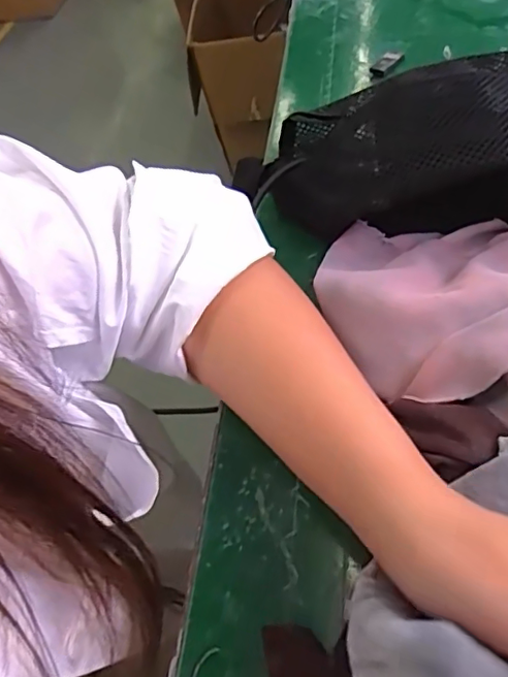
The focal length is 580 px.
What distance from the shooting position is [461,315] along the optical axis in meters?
0.285

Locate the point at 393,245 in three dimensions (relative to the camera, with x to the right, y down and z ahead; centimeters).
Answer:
(9.2, -6.2, 36.0)

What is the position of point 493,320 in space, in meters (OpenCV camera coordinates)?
(0.119, -0.010, 0.274)

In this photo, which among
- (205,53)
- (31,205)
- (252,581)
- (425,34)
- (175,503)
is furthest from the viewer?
(205,53)

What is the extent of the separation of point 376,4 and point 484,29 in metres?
0.128

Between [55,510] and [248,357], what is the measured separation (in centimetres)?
10.3

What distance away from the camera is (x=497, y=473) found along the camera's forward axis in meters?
0.245

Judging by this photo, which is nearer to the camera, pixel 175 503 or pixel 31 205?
pixel 31 205

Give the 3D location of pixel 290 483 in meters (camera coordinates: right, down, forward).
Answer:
(0.021, 0.071, 0.302)

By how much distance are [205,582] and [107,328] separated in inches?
5.02

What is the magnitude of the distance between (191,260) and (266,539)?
0.140m

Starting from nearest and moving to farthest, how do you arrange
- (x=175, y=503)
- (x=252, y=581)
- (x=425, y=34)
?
(x=252, y=581) < (x=175, y=503) < (x=425, y=34)

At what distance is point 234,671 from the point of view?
0.869 feet

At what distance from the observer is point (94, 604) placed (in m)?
0.292

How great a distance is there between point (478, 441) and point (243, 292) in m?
0.131

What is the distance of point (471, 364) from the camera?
0.267 meters

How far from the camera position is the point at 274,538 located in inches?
11.40

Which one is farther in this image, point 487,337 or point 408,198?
point 408,198

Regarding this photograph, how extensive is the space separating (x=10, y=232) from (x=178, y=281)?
0.077 metres

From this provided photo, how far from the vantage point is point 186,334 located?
0.293 m

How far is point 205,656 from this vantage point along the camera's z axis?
270 mm

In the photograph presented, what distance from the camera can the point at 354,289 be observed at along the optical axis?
31.8cm

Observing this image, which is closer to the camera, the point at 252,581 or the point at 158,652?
the point at 252,581
